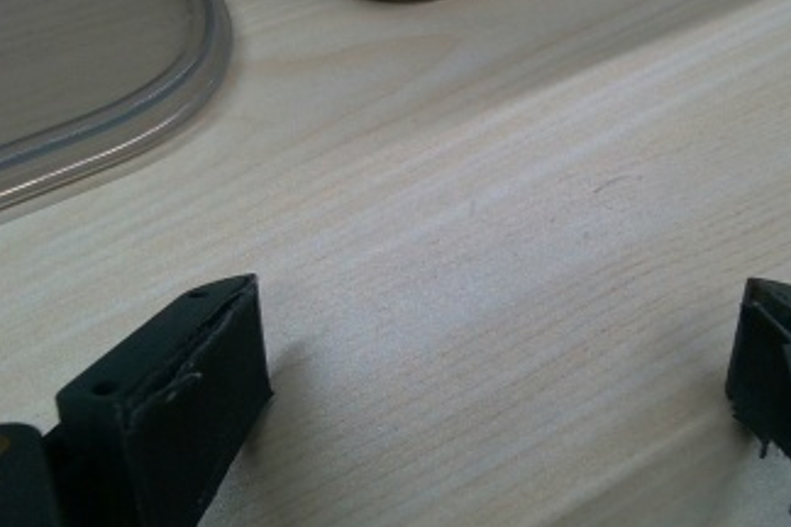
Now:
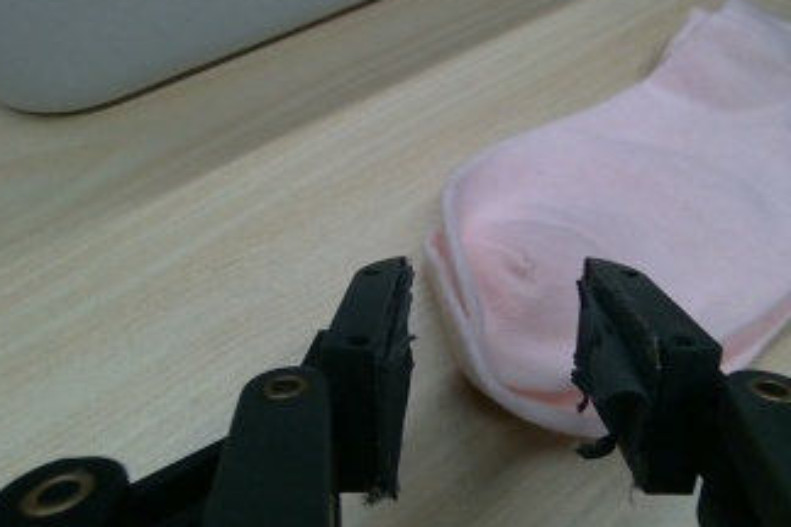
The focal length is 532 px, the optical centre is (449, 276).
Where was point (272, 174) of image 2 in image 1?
[639, 85]
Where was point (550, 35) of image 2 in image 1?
out of view
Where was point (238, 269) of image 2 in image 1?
[623, 187]
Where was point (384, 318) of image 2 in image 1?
on the gripper
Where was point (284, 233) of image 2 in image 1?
[667, 152]
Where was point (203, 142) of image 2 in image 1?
[554, 43]
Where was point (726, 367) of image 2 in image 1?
out of view
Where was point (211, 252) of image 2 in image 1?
[588, 165]
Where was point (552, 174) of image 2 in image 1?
out of view
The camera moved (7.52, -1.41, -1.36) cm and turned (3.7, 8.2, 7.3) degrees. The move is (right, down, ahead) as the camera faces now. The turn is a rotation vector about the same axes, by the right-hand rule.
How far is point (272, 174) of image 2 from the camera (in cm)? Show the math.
Same point in image 1: (639, 85)
Lens distortion: small
With the camera's turn undone = (639, 85) rotated by (-3.7, -8.2, -7.3) degrees = (532, 112)
Disparity in x = 532 - 272 = 260 px
Pixels from centre = 532 - 449 = 83 px
Depth = (focal length * move right - pixels from centre * move ahead) / disparity = (532 * 7.52 - 83 * (-1.36)) / 260 = (4000.64 - (-112.88)) / 260 = 4113.52 / 260 = 15.8 cm
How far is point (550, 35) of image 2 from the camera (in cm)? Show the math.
Same point in image 1: out of view, so can't triangulate
Depth: about 20.1 cm
